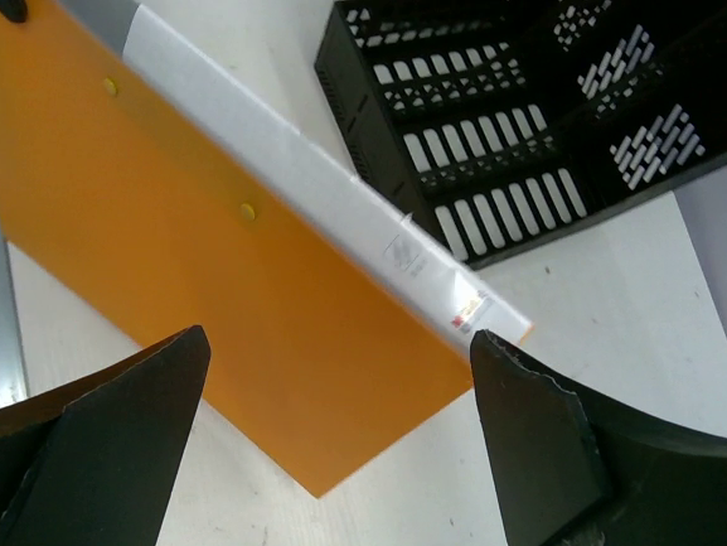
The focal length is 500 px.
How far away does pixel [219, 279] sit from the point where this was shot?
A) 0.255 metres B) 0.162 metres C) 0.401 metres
A
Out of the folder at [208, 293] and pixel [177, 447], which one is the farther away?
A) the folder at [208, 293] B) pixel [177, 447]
A
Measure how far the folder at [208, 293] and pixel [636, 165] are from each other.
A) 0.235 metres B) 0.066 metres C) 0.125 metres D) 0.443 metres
D
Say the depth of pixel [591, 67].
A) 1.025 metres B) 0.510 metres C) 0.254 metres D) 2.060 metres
B
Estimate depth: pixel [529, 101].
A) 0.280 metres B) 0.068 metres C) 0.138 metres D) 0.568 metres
D
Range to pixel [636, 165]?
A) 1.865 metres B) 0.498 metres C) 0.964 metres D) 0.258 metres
B
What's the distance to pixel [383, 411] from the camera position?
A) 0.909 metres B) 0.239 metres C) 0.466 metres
B
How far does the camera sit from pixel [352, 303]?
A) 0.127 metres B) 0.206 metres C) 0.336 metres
B
